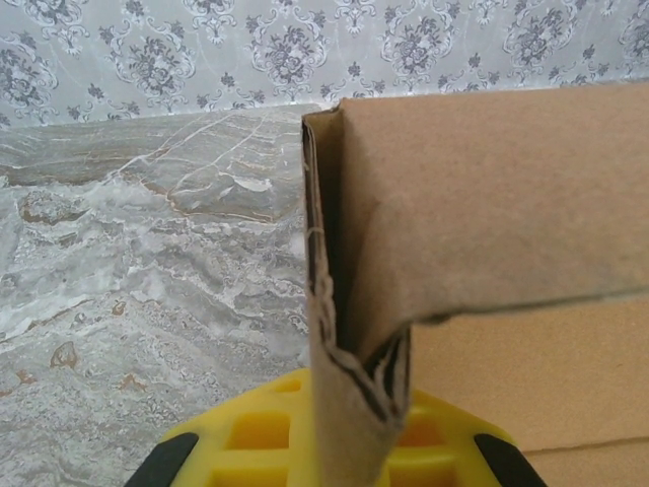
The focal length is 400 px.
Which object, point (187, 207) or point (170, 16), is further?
point (170, 16)

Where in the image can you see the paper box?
[487, 183]

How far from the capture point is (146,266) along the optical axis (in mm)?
244

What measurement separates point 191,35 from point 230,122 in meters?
0.075

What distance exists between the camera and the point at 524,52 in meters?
0.375

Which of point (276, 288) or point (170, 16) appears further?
point (170, 16)

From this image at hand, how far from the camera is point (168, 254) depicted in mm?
249

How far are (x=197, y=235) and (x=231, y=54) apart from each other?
17.8 centimetres

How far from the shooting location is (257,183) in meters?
0.291

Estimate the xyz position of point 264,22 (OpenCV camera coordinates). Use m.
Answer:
(-0.054, -0.182, 0.325)

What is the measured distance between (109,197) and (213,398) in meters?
0.174

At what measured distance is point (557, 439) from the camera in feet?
0.538

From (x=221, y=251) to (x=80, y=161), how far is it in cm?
15.6

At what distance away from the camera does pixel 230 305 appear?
0.739ft

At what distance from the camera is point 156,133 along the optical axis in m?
0.332

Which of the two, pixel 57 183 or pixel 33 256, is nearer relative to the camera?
pixel 33 256

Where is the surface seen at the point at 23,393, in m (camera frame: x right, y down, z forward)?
(-0.151, 0.074, 0.194)

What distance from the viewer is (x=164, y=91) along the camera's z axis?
358 mm
